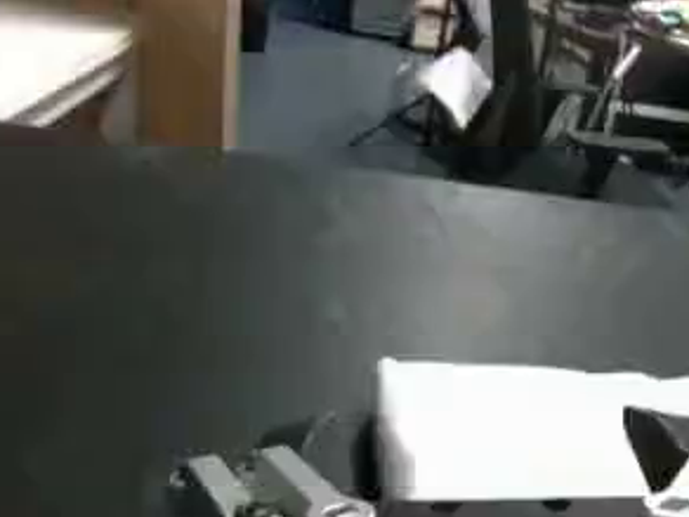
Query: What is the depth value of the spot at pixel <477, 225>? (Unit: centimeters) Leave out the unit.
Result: 51.7
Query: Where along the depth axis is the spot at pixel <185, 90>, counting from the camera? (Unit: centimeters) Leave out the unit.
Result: 111.2
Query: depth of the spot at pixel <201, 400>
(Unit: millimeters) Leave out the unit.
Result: 319
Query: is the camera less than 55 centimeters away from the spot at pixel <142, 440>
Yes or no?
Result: Yes.
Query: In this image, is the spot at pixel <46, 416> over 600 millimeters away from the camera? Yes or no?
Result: No.
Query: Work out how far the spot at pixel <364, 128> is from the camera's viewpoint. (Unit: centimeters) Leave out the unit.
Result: 384.0
